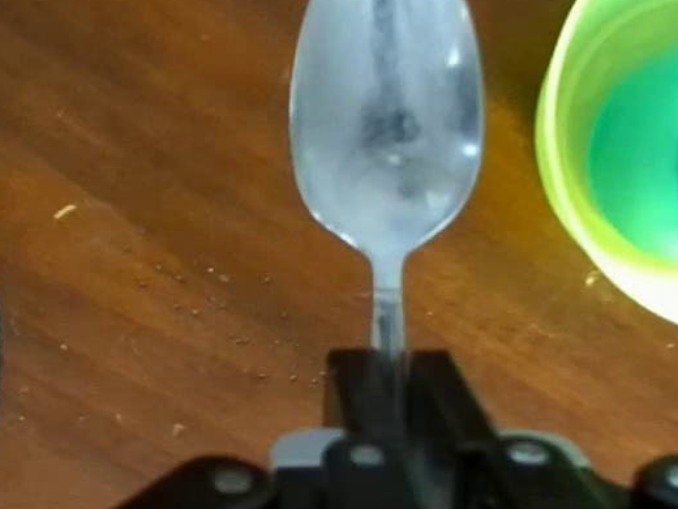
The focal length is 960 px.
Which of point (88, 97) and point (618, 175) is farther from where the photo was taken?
point (88, 97)

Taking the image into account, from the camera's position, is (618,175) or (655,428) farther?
(655,428)

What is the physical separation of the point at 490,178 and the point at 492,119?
0.018 metres

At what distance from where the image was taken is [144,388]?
29.7 centimetres

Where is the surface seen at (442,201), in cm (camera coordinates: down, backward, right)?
(-0.9, -17.9, 1.8)

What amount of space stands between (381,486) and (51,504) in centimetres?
20.7

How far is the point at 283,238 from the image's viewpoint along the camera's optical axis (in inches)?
11.84

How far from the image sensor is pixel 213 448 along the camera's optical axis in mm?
301

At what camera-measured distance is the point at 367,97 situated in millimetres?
171

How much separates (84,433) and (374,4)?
7.17 inches

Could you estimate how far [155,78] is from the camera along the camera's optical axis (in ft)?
0.967

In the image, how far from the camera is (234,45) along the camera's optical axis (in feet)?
0.975

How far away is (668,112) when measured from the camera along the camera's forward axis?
235 mm

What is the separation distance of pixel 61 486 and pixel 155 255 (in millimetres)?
80

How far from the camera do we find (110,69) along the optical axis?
29.3 centimetres

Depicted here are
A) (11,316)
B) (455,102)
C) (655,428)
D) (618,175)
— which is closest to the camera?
(455,102)

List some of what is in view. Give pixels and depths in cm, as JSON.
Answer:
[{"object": "silver spoon", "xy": [386, 95], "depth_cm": 17.1}]

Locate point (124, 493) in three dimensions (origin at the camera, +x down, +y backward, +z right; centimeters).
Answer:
(7.7, -29.8, -6.9)
